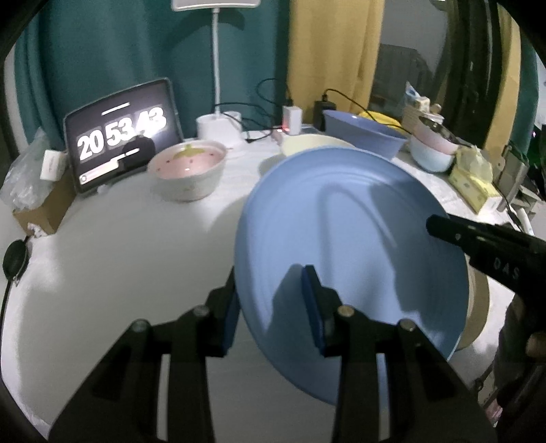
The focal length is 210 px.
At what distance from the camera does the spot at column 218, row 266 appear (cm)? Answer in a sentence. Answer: The distance from the camera to the spot at column 218, row 266 is 21.1 centimeters.
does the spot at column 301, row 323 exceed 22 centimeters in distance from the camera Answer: no
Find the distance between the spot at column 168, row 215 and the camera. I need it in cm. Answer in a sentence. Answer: From where the picture was taken, the spot at column 168, row 215 is about 26.5 centimeters away.
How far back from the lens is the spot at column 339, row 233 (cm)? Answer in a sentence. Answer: Measured from the camera, the spot at column 339, row 233 is 14.5 centimeters away.
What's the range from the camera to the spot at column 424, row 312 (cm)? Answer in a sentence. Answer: In camera coordinates, the spot at column 424, row 312 has a depth of 11.3 centimeters.
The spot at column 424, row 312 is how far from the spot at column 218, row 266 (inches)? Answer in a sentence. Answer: A string stretched from the spot at column 218, row 266 to the spot at column 424, row 312 would measure 7.7 inches.
